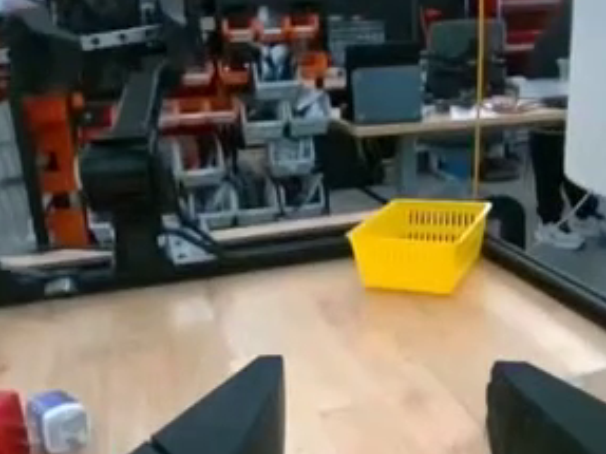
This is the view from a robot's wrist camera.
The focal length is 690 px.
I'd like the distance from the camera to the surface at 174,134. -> It's roughly 93.7 in from the lens.
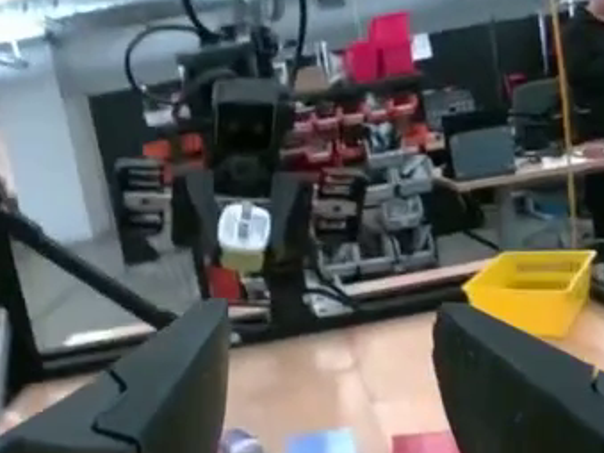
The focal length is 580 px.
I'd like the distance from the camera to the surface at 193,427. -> It's roughly 3.1 in from the lens.
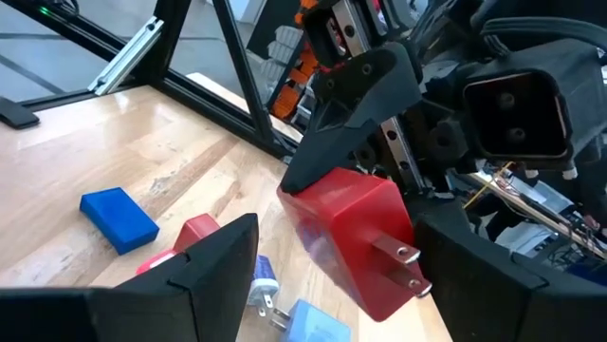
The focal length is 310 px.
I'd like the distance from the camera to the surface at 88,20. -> It's roughly 21.1 in from the lens.
